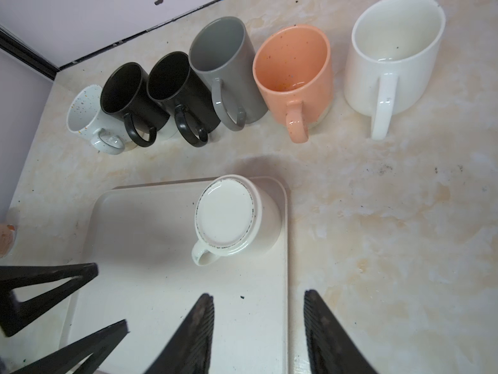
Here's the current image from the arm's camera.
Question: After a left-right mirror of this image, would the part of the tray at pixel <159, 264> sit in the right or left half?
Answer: right

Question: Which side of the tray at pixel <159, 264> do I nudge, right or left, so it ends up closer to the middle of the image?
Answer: left

